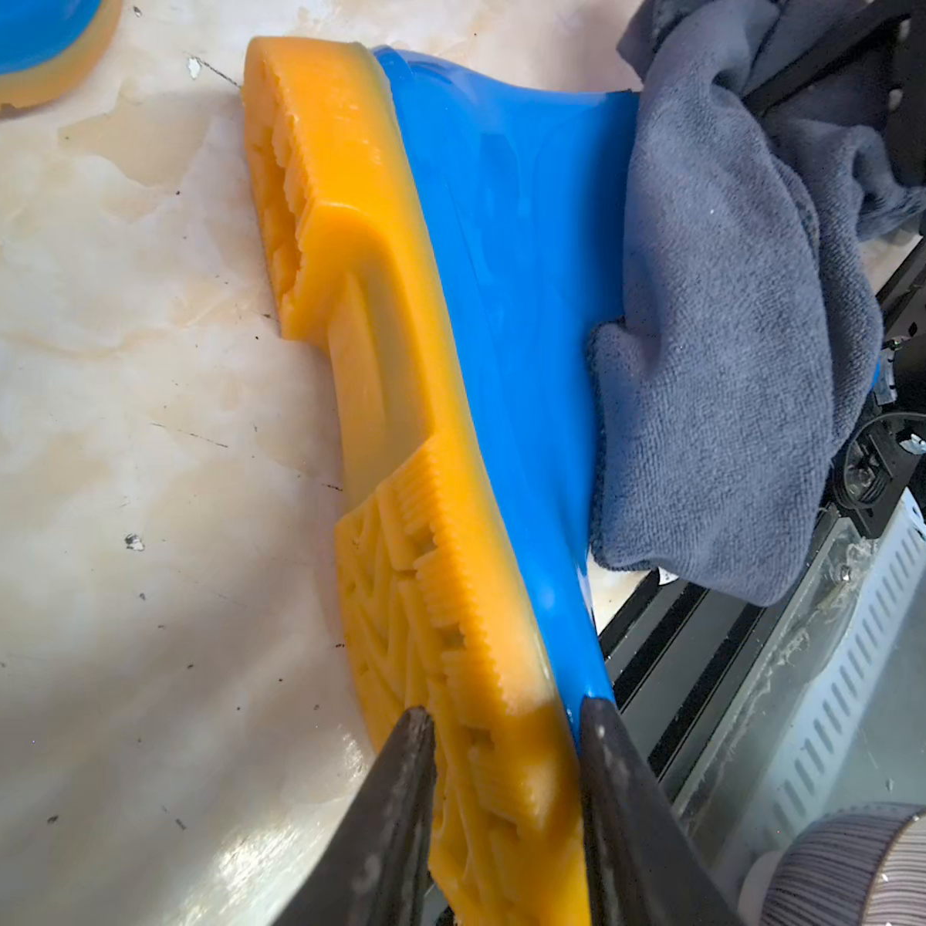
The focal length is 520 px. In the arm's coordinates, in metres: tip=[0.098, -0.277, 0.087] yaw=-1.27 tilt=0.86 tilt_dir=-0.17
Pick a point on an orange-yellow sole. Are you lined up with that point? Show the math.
Orange-yellow sole: at (437, 609)
Going straight down, the gripper lands at: (497, 738)
Error right in the picture ≈ -0.010 m
Error up in the picture ≈ 0.021 m
Picture right, in the arm's axes = (cos(yaw), sin(yaw)) = (cos(-1.27), sin(-1.27)) = (0.296, -0.955)
Picture up, in the arm's axes = (-sin(yaw), cos(yaw)) = (0.955, 0.296)
Move = error right × picture right + error up × picture up = -0.010 × (0.296, -0.955) + 0.021 × (0.955, 0.296) = (0.017, 0.016) m
Goal = tip + move = (0.098, -0.277) + (0.017, 0.016) = (0.115, -0.261) m
Distance to move = √(0.017² + 0.016²) = 0.023 m
Lined up (within 0.02 m)? 0.023 ≥ 0.02, so no
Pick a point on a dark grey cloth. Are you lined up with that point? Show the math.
Dark grey cloth: at (735, 361)
Going straight down, the gripper lands at: (497, 738)
Error right in the picture ≈ 0.091 m
Error up in the picture ≈ 0.092 m
Picture right, in the arm's axes = (cos(yaw), sin(yaw)) = (cos(-1.27), sin(-1.27)) = (0.296, -0.955)
Picture up, in the arm's axes = (-sin(yaw), cos(yaw)) = (0.955, 0.296)
Move = error right × picture right + error up × picture up = 0.091 × (0.296, -0.955) + 0.092 × (0.955, 0.296) = (0.115, -0.060) m
Goal = tip + move = (0.098, -0.277) + (0.115, -0.060) = (0.213, -0.337) m
Distance to move = √(0.115² + (-0.060)²) = 0.130 m
Lined up (within 0.02 m)? 0.130 ≥ 0.02, so no
